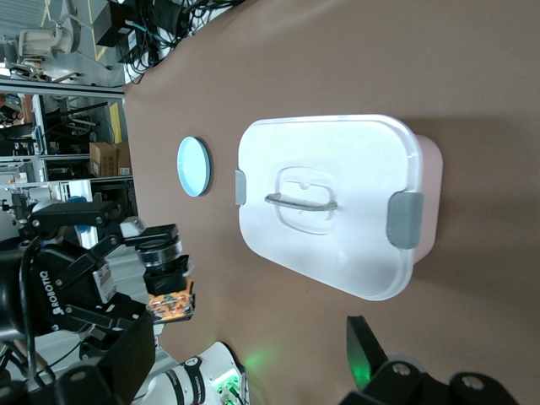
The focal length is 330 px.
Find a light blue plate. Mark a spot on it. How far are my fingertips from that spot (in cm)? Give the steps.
Where the fingertips would meet: at (250, 322), depth ≈ 16.4 cm
Light blue plate: at (191, 160), depth ≈ 99.8 cm
Ahead = object depth − fingertip depth = 99.8 − 16.4 = 83.4 cm
Right of the fingertips ≈ -23.4 cm
Down from the fingertips ≈ -19.2 cm
Distance = √(ahead² + right² + down²) = √(83.4² + (-23.4)² + (-19.2)²) = 88.7 cm
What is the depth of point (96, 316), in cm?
26.9
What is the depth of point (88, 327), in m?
0.279
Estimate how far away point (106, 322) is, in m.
0.271
